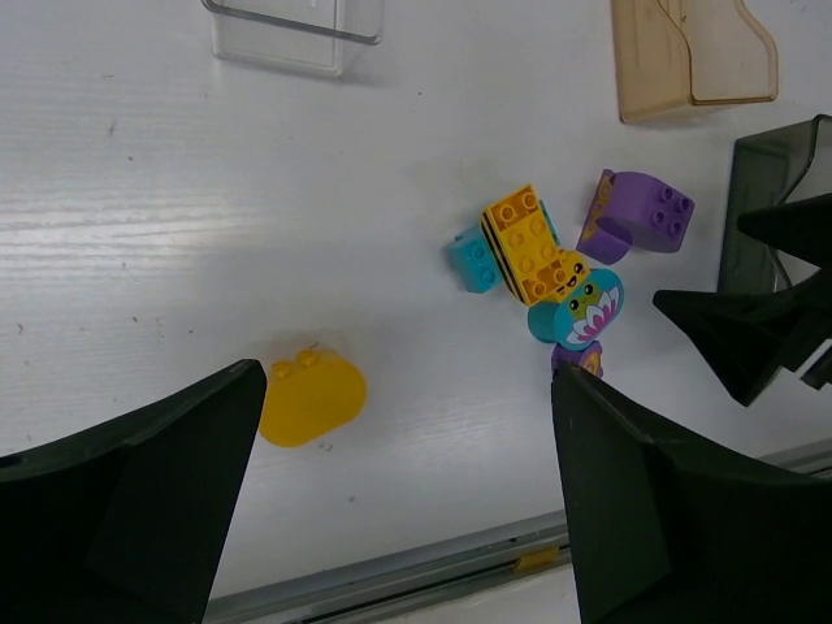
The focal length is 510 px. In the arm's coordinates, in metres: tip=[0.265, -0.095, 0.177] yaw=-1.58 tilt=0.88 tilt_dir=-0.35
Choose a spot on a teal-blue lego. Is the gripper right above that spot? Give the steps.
Teal-blue lego: at (472, 260)
Where the gripper would land: (301, 325)
Error right in the image: about 0.093 m
Error up in the image: about 0.040 m
Image right, in the arm's axes = (cos(yaw), sin(yaw)) = (cos(-1.58), sin(-1.58)) = (-0.009, -1.000)
Image up, in the arm's axes = (-sin(yaw), cos(yaw)) = (1.000, -0.009)
Move = error right * image right + error up * image up = 0.093 * (-0.009, -1.000) + 0.040 * (1.000, -0.009) = (0.039, -0.093) m
New position = tip + move = (0.265, -0.095) + (0.039, -0.093) = (0.304, -0.188) m
Distance to move = sqrt(0.039^2 + (-0.093)^2) = 0.101 m
Lined up (within 0.02 m)? 0.101 >= 0.02, so no
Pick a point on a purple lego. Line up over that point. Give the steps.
Purple lego: at (596, 243)
Where the gripper would land: (301, 325)
Error right in the image: about 0.205 m
Error up in the image: about 0.055 m
Image right, in the arm's axes = (cos(yaw), sin(yaw)) = (cos(-1.58), sin(-1.58)) = (-0.009, -1.000)
Image up, in the arm's axes = (-sin(yaw), cos(yaw)) = (1.000, -0.009)
Move = error right * image right + error up * image up = 0.205 * (-0.009, -1.000) + 0.055 * (1.000, -0.009) = (0.053, -0.205) m
New position = tip + move = (0.265, -0.095) + (0.053, -0.205) = (0.318, -0.300) m
Distance to move = sqrt(0.053^2 + (-0.205)^2) = 0.212 m
Already lined up (within 0.02 m)? 0.212 >= 0.02, so no
